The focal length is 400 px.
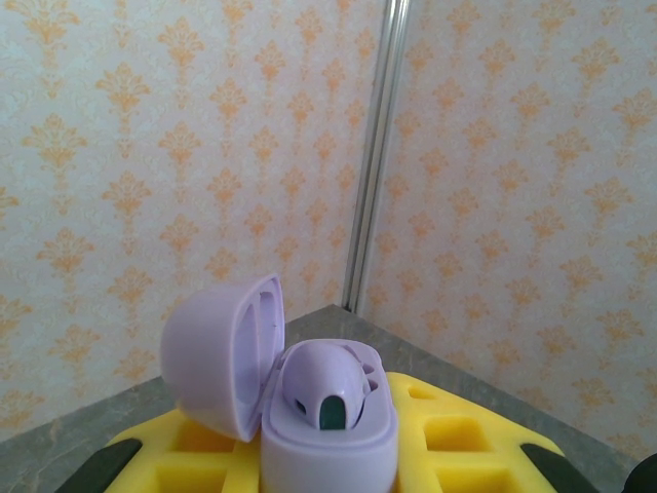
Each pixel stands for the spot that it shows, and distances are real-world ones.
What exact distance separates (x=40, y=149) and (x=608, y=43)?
729mm

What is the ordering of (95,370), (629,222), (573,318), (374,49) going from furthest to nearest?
(374,49) > (573,318) > (629,222) > (95,370)

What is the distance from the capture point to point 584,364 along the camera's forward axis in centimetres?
64.4

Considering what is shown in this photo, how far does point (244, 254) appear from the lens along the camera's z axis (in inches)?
26.42

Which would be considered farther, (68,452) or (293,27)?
(293,27)

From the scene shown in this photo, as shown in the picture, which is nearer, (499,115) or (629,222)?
(629,222)

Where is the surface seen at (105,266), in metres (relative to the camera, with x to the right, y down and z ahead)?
(-0.274, 0.024, 0.503)

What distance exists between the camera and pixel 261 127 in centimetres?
61.7

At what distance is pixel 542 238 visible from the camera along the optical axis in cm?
65.6

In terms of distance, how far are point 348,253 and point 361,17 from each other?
456mm

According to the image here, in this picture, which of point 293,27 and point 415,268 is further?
point 415,268

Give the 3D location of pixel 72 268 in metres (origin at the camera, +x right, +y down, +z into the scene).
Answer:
(-0.298, 0.025, 0.475)

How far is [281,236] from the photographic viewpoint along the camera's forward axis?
725mm

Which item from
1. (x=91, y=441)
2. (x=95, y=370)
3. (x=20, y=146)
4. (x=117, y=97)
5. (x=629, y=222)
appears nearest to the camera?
(x=20, y=146)

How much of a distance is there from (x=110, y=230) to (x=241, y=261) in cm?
22.2

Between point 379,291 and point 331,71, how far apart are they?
0.46 metres

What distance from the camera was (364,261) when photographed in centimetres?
88.8

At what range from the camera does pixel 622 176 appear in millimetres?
572

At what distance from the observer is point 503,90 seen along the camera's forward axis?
65.8 centimetres

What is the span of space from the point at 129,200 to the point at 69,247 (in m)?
0.09

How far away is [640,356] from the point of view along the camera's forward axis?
593 mm

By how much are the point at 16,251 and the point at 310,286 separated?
1.670 ft

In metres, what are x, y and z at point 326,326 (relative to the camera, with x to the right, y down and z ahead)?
(0.007, 0.157, 0.810)
